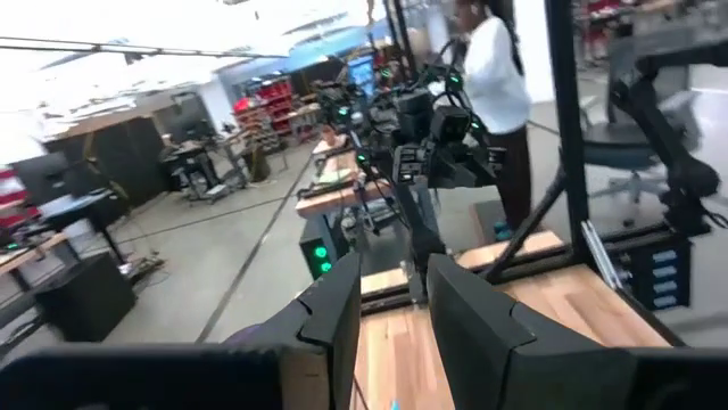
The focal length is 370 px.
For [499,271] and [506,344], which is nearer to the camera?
[506,344]

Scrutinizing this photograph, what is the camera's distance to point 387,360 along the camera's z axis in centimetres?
78.4

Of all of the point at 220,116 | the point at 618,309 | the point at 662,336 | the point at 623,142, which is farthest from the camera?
the point at 220,116

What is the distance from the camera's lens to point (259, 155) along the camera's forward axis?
5.876 meters

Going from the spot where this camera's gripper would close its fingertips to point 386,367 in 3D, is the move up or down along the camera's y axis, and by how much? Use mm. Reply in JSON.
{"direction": "down", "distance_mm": 313}

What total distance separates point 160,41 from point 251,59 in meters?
1.200

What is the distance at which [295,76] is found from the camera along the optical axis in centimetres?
561.8

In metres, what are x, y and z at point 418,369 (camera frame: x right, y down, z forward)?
(0.104, 0.324, 0.737)

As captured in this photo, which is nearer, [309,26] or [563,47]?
[563,47]

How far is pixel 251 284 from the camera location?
3102mm

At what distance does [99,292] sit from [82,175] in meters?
1.383

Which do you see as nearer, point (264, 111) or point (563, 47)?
point (563, 47)

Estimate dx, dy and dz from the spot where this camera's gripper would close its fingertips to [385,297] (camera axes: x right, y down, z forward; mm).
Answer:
(39, 216, 856)

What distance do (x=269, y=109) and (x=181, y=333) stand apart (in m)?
3.937

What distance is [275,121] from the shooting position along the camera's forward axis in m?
5.799

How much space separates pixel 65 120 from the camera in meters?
4.617

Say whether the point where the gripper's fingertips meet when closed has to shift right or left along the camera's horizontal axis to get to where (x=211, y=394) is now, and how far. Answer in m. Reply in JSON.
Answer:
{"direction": "left", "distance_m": 0.025}

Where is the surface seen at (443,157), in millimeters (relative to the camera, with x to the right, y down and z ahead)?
(108, -71, 521)

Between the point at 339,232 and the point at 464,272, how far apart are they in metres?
2.148

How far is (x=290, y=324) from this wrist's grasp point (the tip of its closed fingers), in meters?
0.050

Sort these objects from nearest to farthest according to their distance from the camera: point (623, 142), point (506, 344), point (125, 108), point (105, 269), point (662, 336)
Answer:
point (506, 344) → point (662, 336) → point (623, 142) → point (105, 269) → point (125, 108)

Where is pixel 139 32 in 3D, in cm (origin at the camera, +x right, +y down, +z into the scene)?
(-287.7, -222.2, 461.5)

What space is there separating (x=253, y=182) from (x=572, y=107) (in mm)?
5795

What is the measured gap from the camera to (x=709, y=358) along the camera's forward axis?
1.43 inches

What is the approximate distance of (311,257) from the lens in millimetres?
2497

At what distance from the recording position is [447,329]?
0.286ft

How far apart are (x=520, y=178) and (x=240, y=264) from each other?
2631 millimetres
